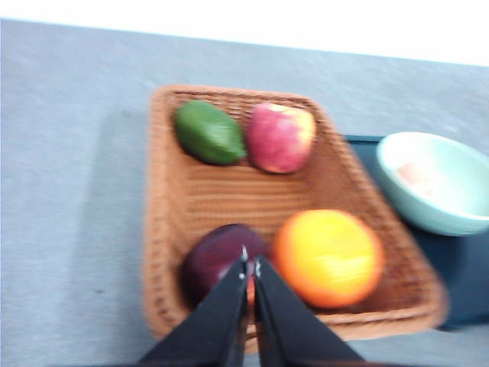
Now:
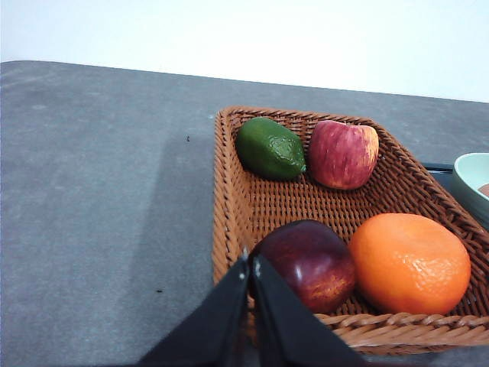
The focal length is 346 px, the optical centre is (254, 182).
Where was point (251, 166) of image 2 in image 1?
[190, 150]
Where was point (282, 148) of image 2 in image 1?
[219, 136]
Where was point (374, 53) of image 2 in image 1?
[322, 9]
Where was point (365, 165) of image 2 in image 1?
[299, 152]
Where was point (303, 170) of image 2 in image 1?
[241, 155]
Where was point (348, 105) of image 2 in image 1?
[296, 67]
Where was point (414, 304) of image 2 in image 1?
[325, 298]
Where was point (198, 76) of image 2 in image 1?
[137, 30]
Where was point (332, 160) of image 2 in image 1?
[267, 148]
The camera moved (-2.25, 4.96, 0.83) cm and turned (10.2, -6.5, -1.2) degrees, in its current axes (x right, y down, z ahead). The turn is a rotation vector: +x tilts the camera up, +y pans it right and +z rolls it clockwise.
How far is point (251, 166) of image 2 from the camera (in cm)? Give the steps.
Same point in image 1: (190, 150)
Lens distortion: small
With the camera's turn undone = (190, 150) rotated by (-10.2, 6.5, 1.2) degrees = (230, 211)
Shift in y = 211 - 166 = 45 px
Pixels from centre = 211 - 182 = 29 px
Depth = (focal length * move down - pixels from centre * move ahead) / shift = (346 * 4.96 - 29 * 0.83) / 45 = (1716.16 - 24.07) / 45 = 1692.09 / 45 = 37.6 cm
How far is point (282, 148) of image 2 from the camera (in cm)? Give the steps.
Same point in image 1: (219, 136)
Lens distortion: small
With the camera's turn undone = (219, 136) rotated by (-10.2, 6.5, 1.2) degrees = (259, 198)
Shift in y = 198 - 148 = 50 px
Pixels from centre = 198 - 182 = 16 px
Depth = (focal length * move down - pixels from centre * move ahead) / shift = (346 * 4.96 - 16 * 0.83) / 50 = (1716.16 - 13.28) / 50 = 1702.88 / 50 = 34.1 cm
